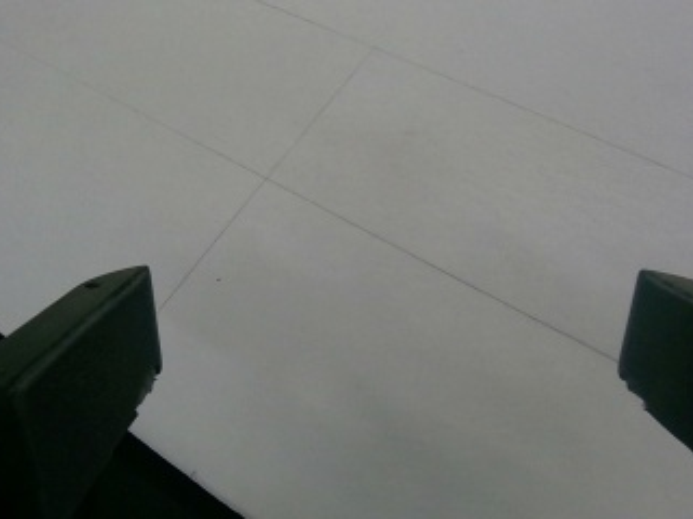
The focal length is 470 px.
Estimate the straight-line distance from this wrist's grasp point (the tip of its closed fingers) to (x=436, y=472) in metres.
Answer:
0.078

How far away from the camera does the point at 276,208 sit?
198 mm

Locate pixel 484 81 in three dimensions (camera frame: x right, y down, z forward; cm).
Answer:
(6.6, -8.6, 22.5)

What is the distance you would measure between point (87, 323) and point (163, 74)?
0.646 feet

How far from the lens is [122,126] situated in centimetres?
21.8

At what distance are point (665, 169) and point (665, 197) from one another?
0.048 ft

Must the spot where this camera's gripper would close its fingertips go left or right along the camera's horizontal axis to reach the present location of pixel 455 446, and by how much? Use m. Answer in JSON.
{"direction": "right", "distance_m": 0.028}

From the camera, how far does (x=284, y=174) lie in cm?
20.5

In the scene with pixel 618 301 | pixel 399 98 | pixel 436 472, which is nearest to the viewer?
pixel 436 472

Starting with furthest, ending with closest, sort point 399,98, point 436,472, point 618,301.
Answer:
point 399,98 → point 618,301 → point 436,472

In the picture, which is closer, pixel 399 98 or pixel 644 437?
pixel 644 437

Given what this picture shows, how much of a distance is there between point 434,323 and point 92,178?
16.0 centimetres

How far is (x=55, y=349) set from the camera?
6.4 centimetres

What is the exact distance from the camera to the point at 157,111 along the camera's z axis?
0.728 feet

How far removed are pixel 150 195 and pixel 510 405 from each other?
6.52 inches

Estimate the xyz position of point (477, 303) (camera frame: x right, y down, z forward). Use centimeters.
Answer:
(4.9, 1.7, 17.8)

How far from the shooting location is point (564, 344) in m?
0.170

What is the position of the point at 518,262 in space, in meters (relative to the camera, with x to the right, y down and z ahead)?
(0.067, 0.001, 0.184)

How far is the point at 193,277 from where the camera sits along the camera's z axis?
0.185 meters

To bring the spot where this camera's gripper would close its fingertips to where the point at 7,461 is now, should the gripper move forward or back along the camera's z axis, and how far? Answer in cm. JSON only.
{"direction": "back", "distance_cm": 5.6}

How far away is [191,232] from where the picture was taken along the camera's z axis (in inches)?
7.63

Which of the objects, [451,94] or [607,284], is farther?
[451,94]

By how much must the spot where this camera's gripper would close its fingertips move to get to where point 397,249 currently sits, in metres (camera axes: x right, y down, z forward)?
(0.012, -0.010, 0.076)

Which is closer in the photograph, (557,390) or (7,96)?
(557,390)

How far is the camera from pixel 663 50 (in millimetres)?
230

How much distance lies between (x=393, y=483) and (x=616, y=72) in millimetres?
212

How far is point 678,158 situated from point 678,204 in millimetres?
24
